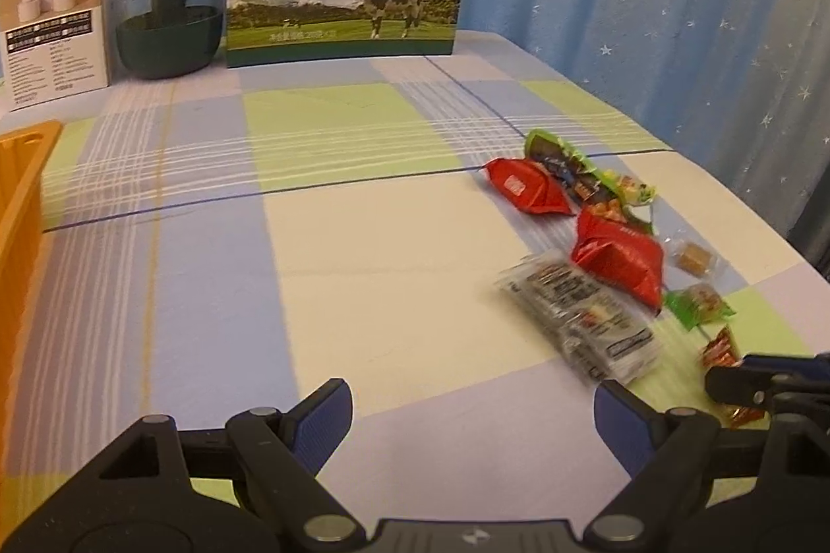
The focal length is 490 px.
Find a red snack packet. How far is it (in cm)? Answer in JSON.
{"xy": [533, 190], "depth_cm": 31.4}
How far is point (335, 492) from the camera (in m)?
0.164
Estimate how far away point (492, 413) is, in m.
0.203
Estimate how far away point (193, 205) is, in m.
0.272
